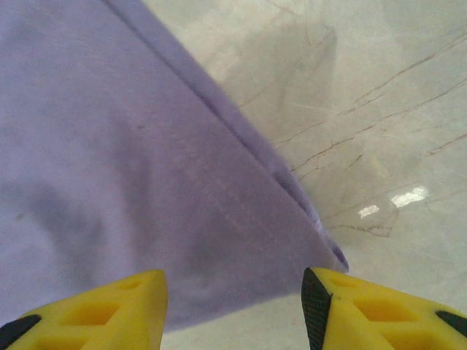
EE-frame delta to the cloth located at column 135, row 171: 37 mm left / 27 mm up / 29 mm forward
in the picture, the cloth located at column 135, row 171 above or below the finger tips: above
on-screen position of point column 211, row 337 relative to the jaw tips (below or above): below
